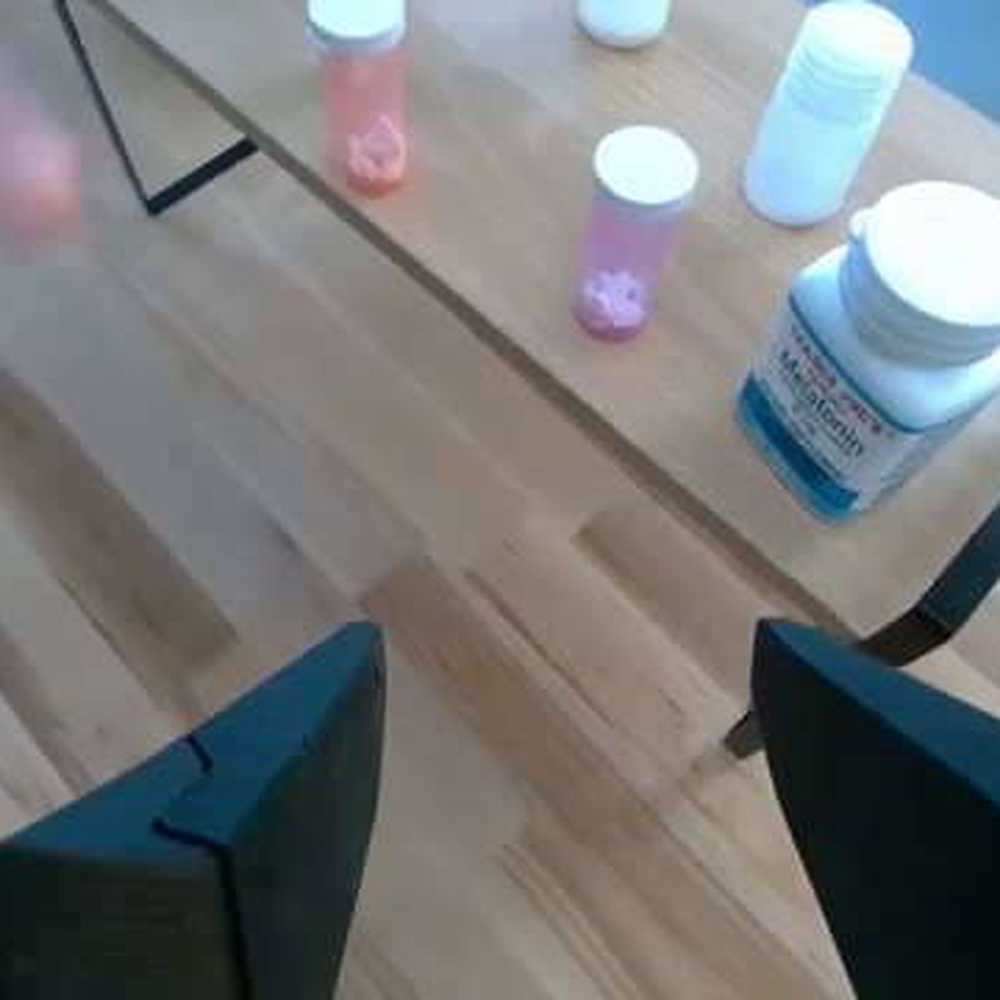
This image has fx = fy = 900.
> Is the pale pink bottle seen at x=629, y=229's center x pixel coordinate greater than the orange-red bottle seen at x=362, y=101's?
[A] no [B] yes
[B]
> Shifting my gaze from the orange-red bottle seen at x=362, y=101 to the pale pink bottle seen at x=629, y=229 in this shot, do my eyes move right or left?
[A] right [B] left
[A]
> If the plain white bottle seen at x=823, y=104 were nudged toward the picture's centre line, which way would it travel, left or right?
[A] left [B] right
[A]
